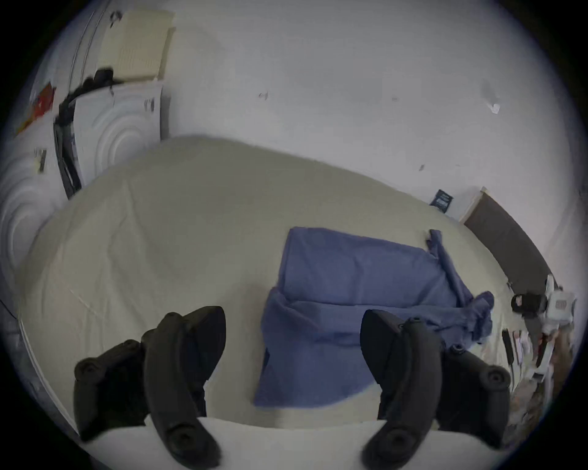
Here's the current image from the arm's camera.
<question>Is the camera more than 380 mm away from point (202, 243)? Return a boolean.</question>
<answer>false</answer>
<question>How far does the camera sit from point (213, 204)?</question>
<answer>approx. 357 mm</answer>
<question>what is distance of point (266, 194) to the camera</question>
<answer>approx. 437 mm</answer>
